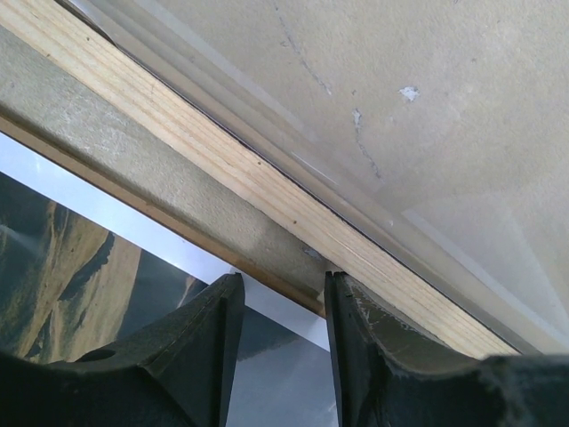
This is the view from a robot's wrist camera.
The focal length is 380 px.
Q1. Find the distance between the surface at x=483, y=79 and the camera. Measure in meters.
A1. Around 0.140 m

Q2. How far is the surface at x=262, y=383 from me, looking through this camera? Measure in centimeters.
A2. Around 17.4 cm

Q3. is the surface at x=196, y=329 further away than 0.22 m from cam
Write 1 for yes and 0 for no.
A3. 0

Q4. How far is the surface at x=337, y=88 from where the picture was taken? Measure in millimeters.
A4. Around 139 mm

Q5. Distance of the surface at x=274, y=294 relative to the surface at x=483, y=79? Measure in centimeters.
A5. Around 11.7 cm

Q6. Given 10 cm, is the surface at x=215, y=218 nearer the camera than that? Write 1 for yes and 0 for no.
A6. 0

